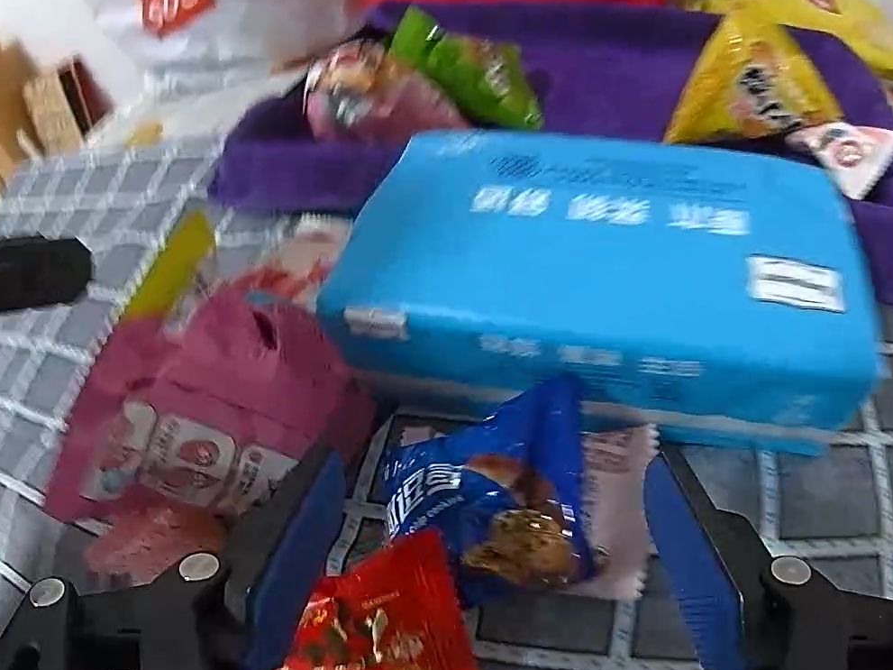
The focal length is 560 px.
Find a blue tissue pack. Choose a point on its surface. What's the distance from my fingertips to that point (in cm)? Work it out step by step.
Where the fingertips would meet: at (500, 469), depth: about 12.9 cm
Blue tissue pack: at (700, 285), depth: about 13.3 cm
Ahead = object depth - fingertip depth = 13.3 - 12.9 = 0.4 cm
Right of the fingertips: about 5.0 cm
Down from the fingertips: about -4.4 cm
Total distance = sqrt(ahead^2 + right^2 + down^2) = sqrt(0.4^2 + 5.0^2 + (-4.4)^2) = 6.7 cm
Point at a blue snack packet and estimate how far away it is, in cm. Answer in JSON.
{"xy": [500, 484], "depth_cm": 12.2}
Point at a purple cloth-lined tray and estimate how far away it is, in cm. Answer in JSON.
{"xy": [610, 69], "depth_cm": 32.7}
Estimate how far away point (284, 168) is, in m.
0.242
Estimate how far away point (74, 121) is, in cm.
61.7
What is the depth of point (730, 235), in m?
0.140
